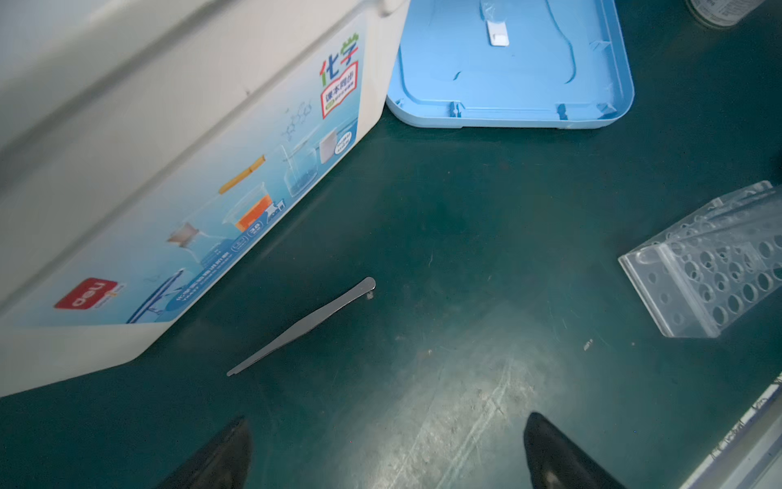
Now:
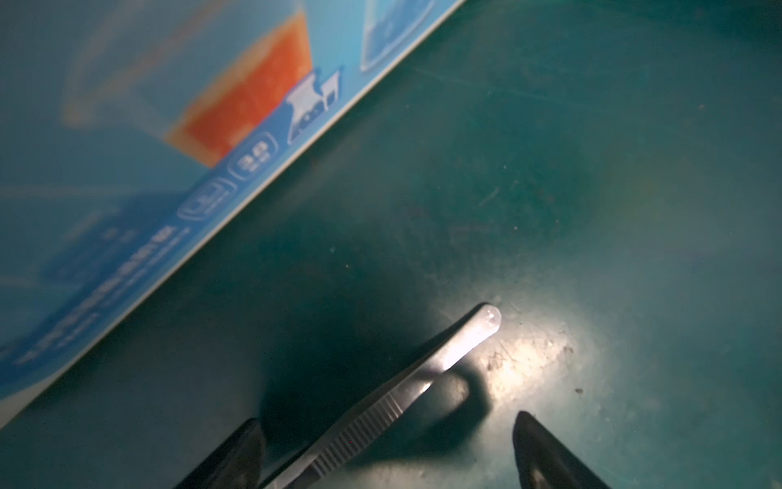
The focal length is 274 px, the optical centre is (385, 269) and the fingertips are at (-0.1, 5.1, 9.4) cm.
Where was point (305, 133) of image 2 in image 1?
[273, 219]
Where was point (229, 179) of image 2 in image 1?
[246, 236]
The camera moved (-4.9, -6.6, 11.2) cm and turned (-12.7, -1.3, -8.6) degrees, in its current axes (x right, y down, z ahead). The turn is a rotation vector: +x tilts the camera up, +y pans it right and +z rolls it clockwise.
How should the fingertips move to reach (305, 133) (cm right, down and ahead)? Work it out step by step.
Match in image 1: (273, 219)
Lens distortion: small, but non-square pixels can throw off triangulation
Depth ≈ 8.3 cm
Right of the camera ≈ -2.4 cm
Down from the camera ≈ -3.9 cm
From the fingertips = (right, down, depth) − fingertips = (-2.4, -3.9, 8.3) − (-0.1, 5.1, 9.4) = (-2.3, -9.0, -1.1) cm
Between the fingers? no
